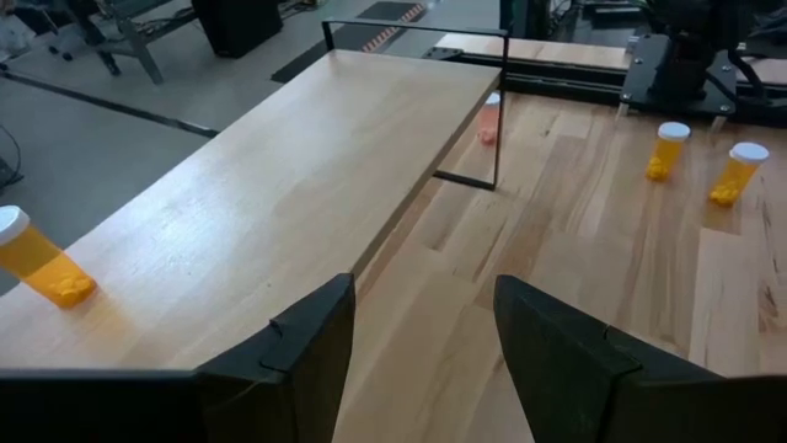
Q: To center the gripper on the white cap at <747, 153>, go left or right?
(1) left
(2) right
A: 2
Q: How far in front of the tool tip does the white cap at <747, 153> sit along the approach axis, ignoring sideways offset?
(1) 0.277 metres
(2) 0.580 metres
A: 1
